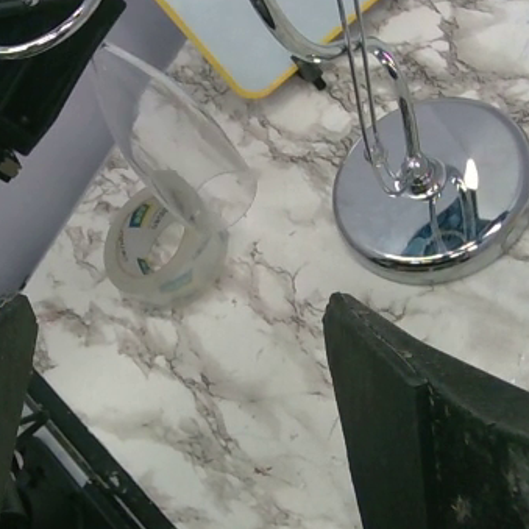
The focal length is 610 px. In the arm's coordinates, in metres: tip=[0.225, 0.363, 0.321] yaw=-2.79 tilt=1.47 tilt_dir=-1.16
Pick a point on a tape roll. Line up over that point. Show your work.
Tape roll: pixel (144, 217)
Going straight down, the gripper lands at: (476, 495)
Error right in the picture: about -0.227 m
Error up in the picture: about 0.265 m
Picture right, in the arm's axes = (cos(yaw), sin(yaw)) = (cos(-2.79), sin(-2.79)) = (-0.939, -0.344)
Picture up, in the arm's axes = (-sin(yaw), cos(yaw)) = (0.344, -0.939)
Move = error right * picture right + error up * picture up = -0.227 * (-0.939, -0.344) + 0.265 * (0.344, -0.939) = (0.304, -0.171) m
Goal = tip + move = (0.225, 0.363) + (0.304, -0.171) = (0.529, 0.192) m
Length of the move = sqrt(0.304^2 + (-0.171)^2) = 0.349 m
Lined up already (within 0.02 m)? 0.349 >= 0.02, so no
